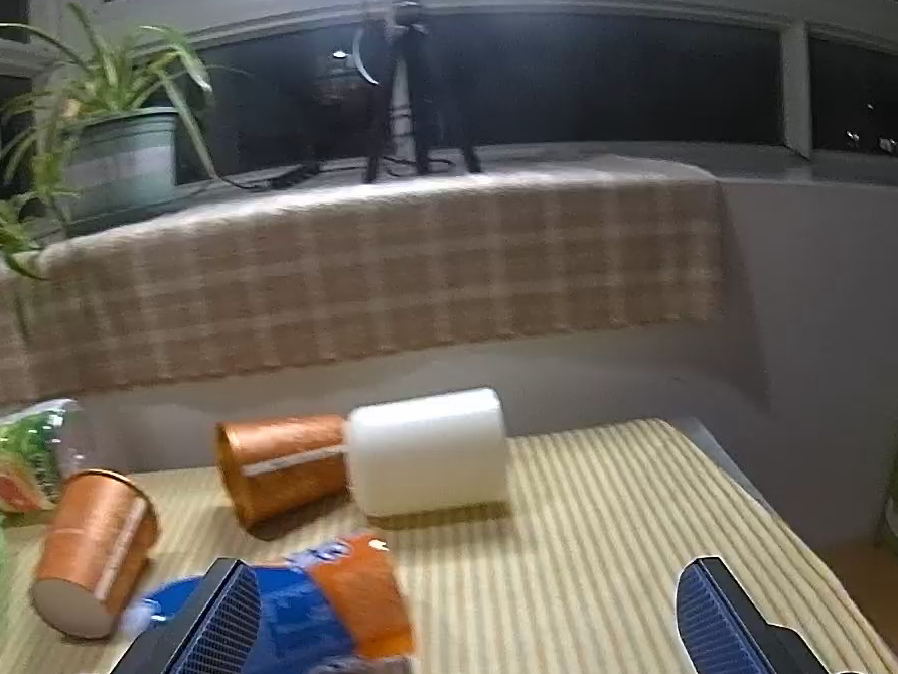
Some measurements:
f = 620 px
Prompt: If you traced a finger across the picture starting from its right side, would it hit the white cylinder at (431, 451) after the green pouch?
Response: no

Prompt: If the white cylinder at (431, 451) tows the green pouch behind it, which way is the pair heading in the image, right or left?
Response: right

